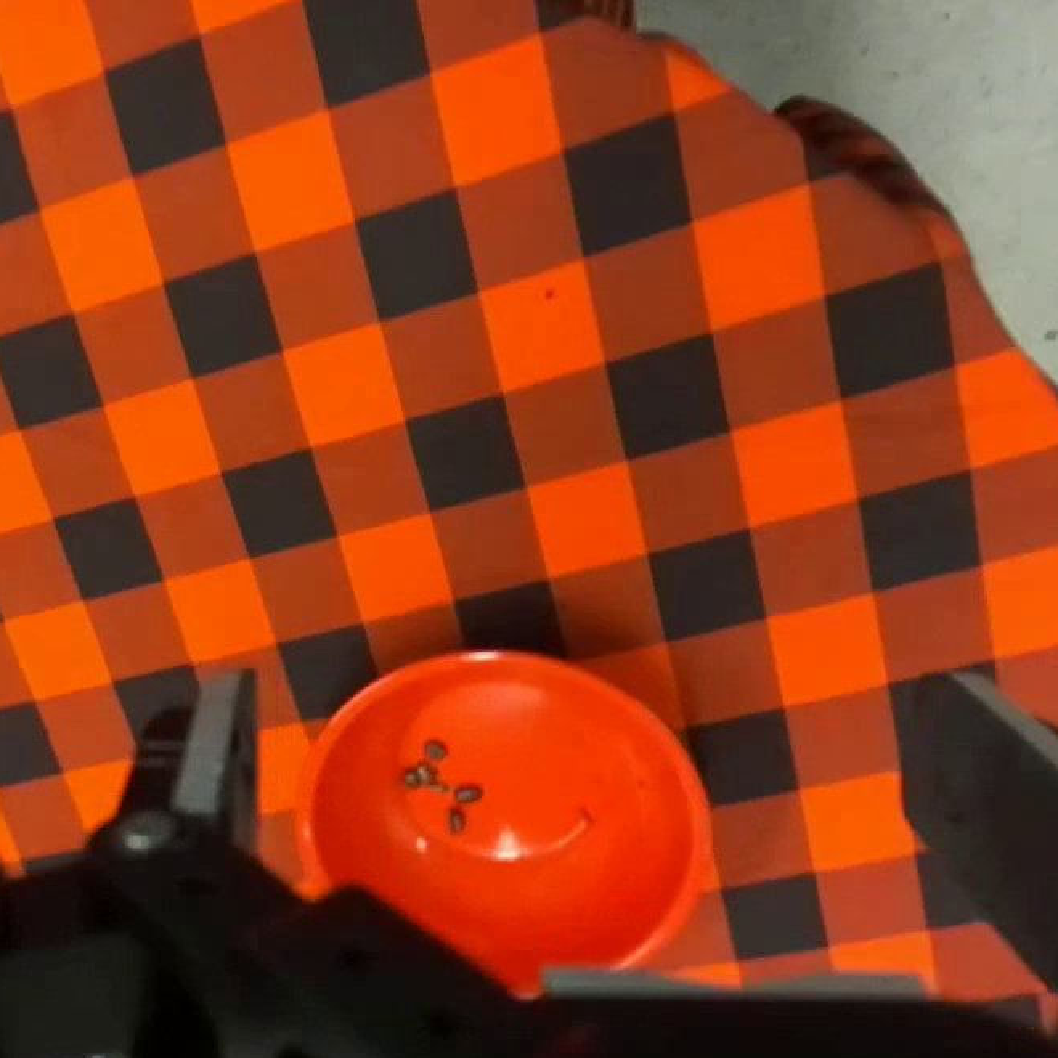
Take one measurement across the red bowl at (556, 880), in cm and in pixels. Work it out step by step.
Physical size ≈ 15.9 cm
Edge pixels: (338, 713), (690, 908)
Apparent size = √((690 − 338)² + (908 − 713)²) = 402 px
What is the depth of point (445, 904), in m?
0.524
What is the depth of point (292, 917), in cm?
9.6
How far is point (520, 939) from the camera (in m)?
0.512
